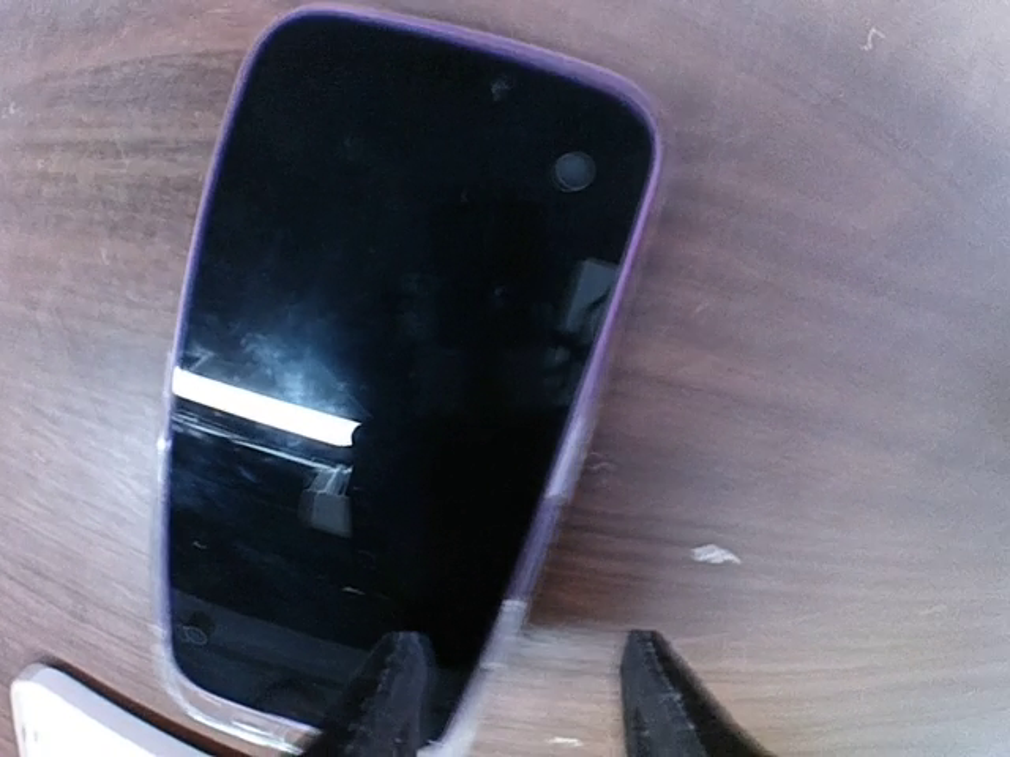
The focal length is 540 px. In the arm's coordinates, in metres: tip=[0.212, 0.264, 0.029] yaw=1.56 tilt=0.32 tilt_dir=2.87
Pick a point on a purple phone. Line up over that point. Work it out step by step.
Purple phone: at (430, 190)
Spot straight below the gripper: (514, 618)
Gap right in the picture ≈ -0.015 m
Gap up in the picture ≈ 0.089 m
Picture right, in the arm's axes = (cos(yaw), sin(yaw)) = (cos(1.56), sin(1.56)) = (0.011, 1.000)
Picture up, in the arm's axes = (-sin(yaw), cos(yaw)) = (-1.000, 0.011)
Move = gap right × picture right + gap up × picture up = -0.015 × (0.011, 1.000) + 0.089 × (-1.000, 0.011) = (-0.089, -0.014) m
Goal = tip + move = (0.212, 0.264) + (-0.089, -0.014) = (0.123, 0.250) m
Distance to move = √((-0.089)² + (-0.014)²) = 0.090 m
Lined up to begin with (within 0.02 m)? 0.090 ≥ 0.02, so no
